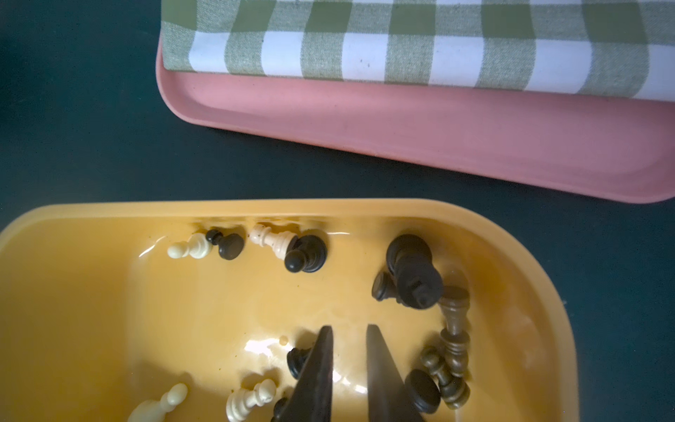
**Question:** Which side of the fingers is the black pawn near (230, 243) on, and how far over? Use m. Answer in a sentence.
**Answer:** The horizontal offset in the image from the tool tip to the black pawn near (230, 243) is 0.070m left.

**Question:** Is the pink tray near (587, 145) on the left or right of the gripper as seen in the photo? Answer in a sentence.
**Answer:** Relative to the end effector, the pink tray near (587, 145) falls on the right.

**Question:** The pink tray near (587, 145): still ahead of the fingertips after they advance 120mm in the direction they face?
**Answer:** nope

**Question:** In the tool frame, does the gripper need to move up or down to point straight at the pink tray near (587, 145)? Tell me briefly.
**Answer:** Move the gripper up.

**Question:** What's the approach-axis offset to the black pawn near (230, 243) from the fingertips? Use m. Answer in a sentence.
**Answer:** The axial distance from the jaws to the black pawn near (230, 243) is 0.058m.

